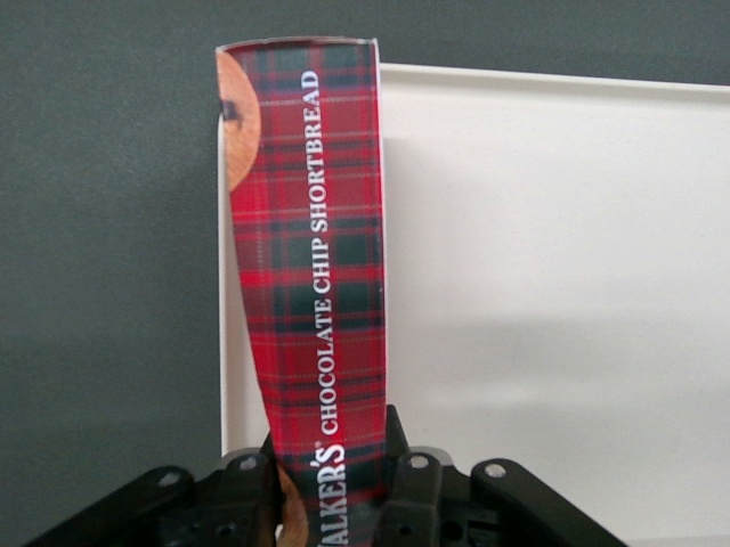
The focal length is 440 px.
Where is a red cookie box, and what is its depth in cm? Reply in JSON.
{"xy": [310, 262], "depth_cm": 10.8}
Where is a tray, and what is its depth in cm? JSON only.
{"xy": [548, 286], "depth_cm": 22.8}
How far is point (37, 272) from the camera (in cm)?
19.9
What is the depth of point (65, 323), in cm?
20.3
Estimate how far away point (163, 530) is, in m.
0.102
